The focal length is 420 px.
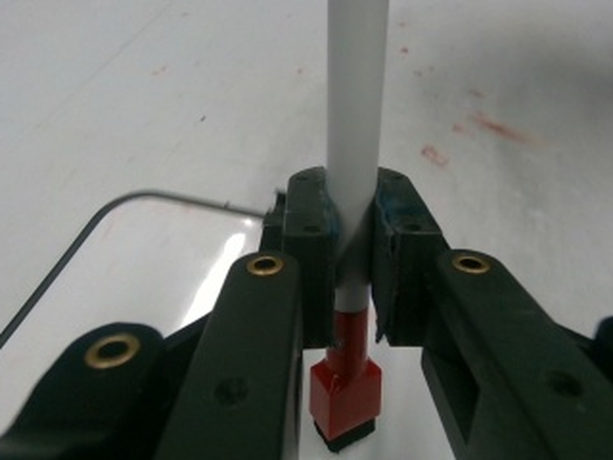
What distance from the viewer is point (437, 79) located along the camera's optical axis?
0.809 feet

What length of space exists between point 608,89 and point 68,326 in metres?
0.307

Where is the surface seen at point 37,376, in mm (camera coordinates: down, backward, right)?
(45, -130, -82)

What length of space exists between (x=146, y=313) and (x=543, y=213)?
16.6 centimetres

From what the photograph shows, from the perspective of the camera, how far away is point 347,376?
0.096 m

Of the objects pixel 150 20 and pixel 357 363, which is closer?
pixel 357 363

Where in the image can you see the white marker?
(355,123)

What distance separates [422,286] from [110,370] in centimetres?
5.1

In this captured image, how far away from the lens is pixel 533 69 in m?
0.256

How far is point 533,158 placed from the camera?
202 millimetres

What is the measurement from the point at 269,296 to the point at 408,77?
0.220 metres

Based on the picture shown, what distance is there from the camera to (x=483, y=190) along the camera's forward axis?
18.7cm

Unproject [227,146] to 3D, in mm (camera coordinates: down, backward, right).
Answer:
(-41, -205, -39)

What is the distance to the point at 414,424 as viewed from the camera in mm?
121

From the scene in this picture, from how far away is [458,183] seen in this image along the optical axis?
0.190 metres

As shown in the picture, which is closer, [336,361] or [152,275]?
[336,361]

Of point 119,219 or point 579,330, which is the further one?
point 119,219

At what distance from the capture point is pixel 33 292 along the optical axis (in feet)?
0.492
